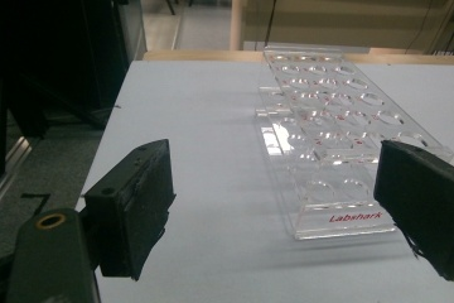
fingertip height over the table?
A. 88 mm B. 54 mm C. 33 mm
A.
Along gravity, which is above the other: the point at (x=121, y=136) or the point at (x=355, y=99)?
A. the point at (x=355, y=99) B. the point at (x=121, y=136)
A.
